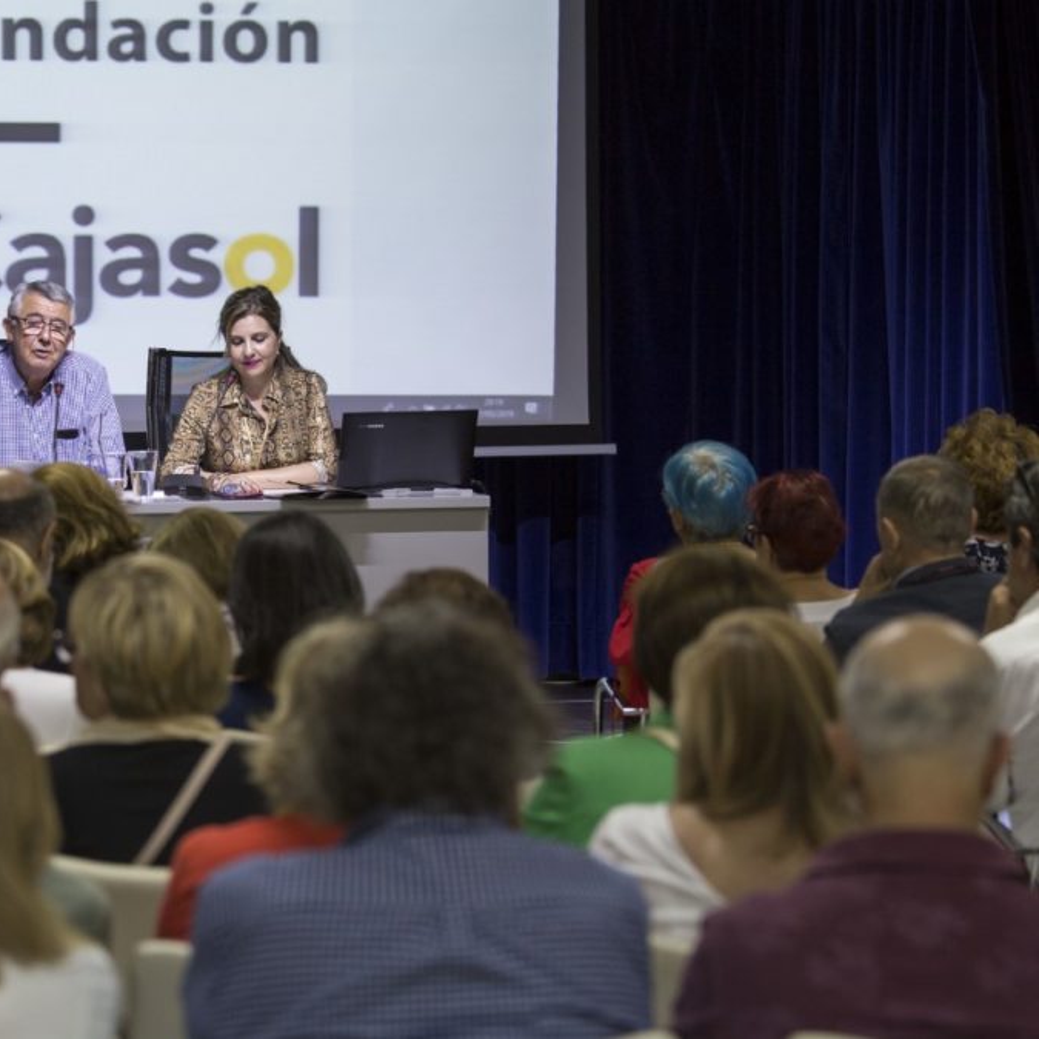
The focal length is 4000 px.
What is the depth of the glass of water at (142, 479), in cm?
1172.9
